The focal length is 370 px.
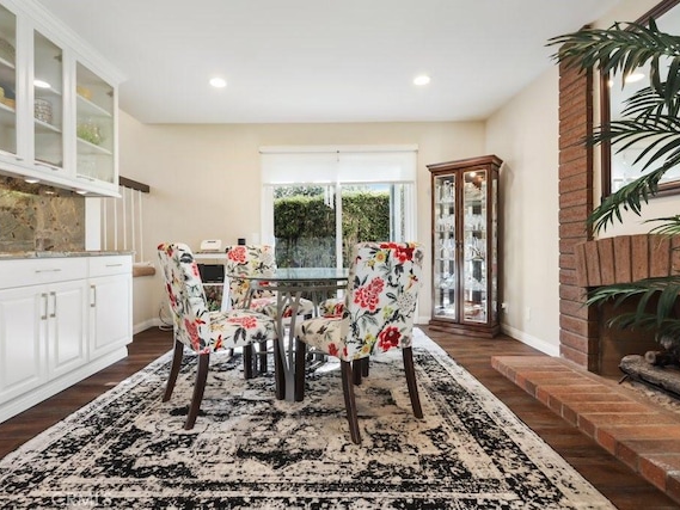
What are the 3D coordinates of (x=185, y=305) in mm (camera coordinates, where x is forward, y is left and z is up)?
(1893, 795, -258)

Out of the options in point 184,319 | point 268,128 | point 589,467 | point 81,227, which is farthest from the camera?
point 268,128

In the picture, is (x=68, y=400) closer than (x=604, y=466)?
No

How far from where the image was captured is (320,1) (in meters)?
2.27

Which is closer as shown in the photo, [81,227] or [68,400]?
[68,400]

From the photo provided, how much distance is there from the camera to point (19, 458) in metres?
1.57

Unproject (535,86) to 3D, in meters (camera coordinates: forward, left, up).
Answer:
(3.37, -1.74, 1.50)

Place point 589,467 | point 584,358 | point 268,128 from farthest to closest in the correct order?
point 268,128 > point 584,358 > point 589,467

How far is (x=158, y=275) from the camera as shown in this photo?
4.36m

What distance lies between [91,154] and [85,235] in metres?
0.68

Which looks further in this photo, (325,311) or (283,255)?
(283,255)

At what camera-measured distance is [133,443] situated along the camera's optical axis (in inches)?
66.5

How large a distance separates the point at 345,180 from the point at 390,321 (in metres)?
2.86

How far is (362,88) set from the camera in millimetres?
3478

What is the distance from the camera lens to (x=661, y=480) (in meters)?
1.42

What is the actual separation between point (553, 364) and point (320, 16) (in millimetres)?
2787

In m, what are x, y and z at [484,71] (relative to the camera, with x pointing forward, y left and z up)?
(3.20, -1.22, 1.56)

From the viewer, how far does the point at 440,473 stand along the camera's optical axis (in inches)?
58.8

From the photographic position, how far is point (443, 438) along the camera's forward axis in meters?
1.75

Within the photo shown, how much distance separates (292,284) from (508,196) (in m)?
2.79

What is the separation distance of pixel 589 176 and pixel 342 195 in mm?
2535

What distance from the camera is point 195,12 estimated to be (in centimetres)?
233

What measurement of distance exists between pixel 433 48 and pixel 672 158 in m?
1.98
